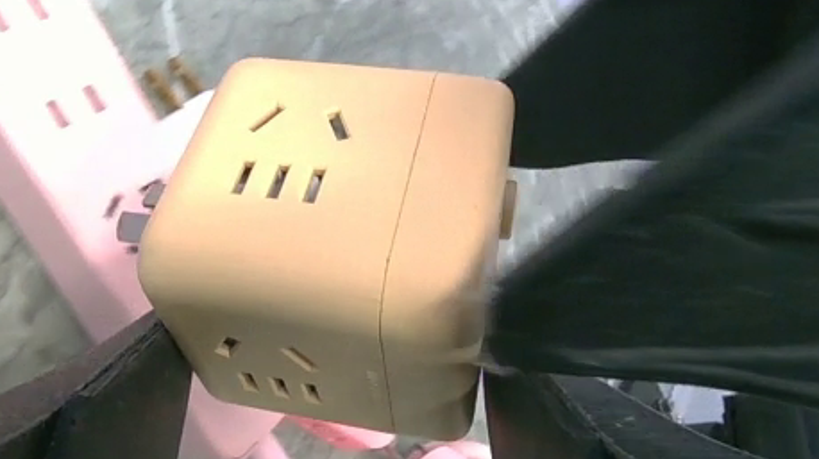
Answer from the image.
Hey, how wide's the tan cube? (in millimeters) Use a full sentence. -> The physical width of the tan cube comes out to 56mm.
